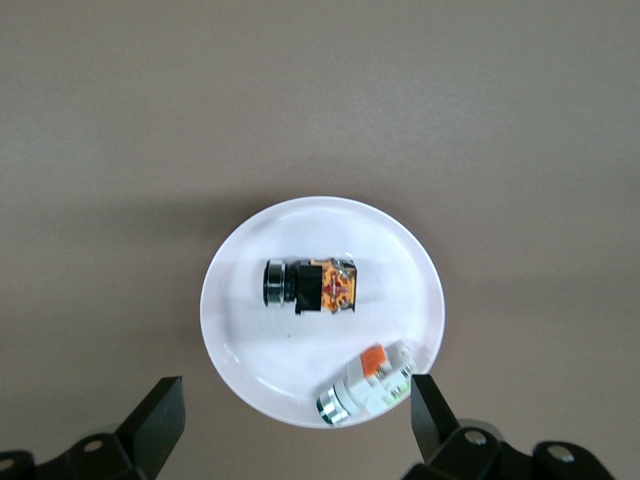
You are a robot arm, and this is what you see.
Prompt: I'm about to grab the small white plate. How wide is it? Measure in mm.
Response: 186 mm

Prompt: I want to know how far the small white plate is from the camera. Measure in mm.
Response: 311 mm

Prompt: i need the depth for the orange switch
Measure in mm.
Response: 275 mm

